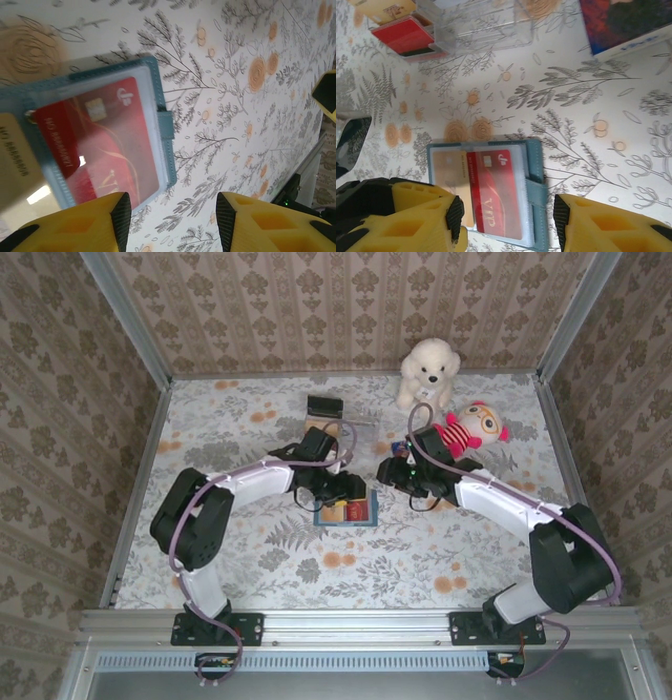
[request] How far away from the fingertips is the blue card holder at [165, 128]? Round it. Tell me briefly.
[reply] About 6 centimeters.
